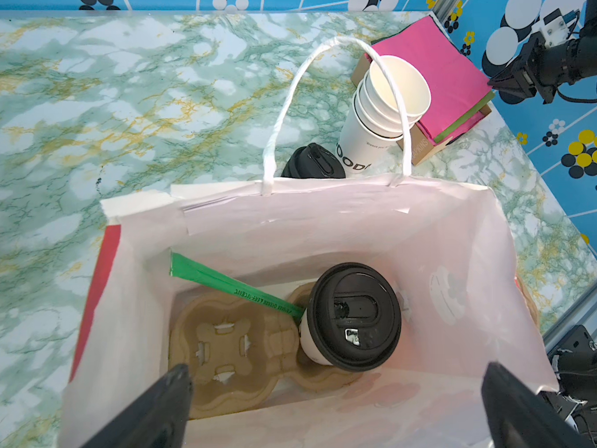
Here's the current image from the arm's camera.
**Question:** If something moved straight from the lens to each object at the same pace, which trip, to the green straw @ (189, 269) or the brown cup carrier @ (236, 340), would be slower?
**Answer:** The brown cup carrier.

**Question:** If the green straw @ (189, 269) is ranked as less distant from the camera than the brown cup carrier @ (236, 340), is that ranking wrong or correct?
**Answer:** Correct.

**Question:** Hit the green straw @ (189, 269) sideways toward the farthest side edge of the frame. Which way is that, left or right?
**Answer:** Right.

